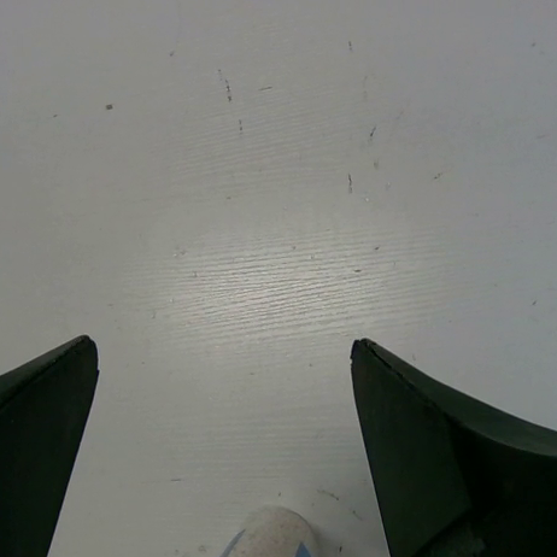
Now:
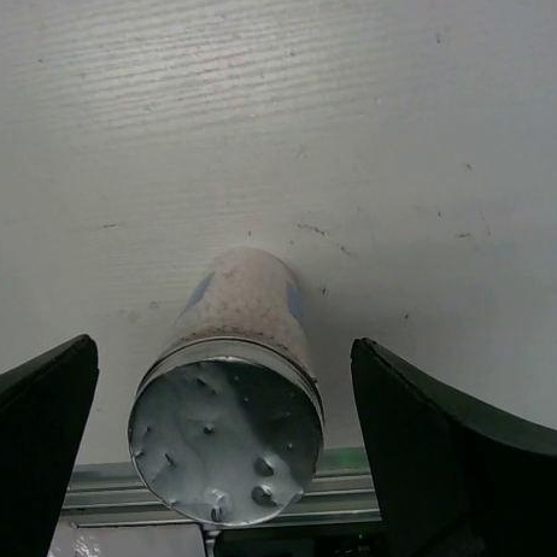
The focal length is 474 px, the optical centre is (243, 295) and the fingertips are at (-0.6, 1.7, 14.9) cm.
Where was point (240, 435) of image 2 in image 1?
out of view
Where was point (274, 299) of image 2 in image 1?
out of view
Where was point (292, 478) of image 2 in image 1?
out of view
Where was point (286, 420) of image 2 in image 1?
out of view
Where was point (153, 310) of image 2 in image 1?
[201, 553]
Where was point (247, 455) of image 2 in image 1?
out of view
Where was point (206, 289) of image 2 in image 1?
[233, 547]
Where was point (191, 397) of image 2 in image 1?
out of view
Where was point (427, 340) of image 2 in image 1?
out of view
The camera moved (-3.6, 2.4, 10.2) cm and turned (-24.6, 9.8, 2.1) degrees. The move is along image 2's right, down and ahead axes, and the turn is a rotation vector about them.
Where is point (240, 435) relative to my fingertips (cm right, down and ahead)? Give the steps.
In image 1: out of view, so can't triangulate
Depth by eye ≈ 13.5 cm
Right of the camera = (x - centre x) * depth / focal length = (240 - 243) * 13.5 / 474 = -0.1 cm
Down from the camera = (y - centre y) * depth / focal length = (435 - 295) * 13.5 / 474 = 4.0 cm
From the fingertips = (right, down, depth) - fingertips = (-0.1, 4.0, 13.5) - (-0.6, 1.7, 14.9) = (0.5, 2.3, -1.4) cm
Between the fingers? maybe
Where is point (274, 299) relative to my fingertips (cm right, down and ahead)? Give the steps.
In image 1: out of view, so can't triangulate
Depth by eye ≈ 18.6 cm
Right of the camera = (x - centre x) * depth / focal length = (274 - 243) * 18.6 / 474 = 1.2 cm
Down from the camera = (y - centre y) * depth / focal length = (299 - 295) * 18.6 / 474 = 0.2 cm
From the fingertips = (right, down, depth) - fingertips = (1.2, 0.2, 18.6) - (-0.6, 1.7, 14.9) = (1.8, -1.5, 3.7) cm
Between the fingers? no
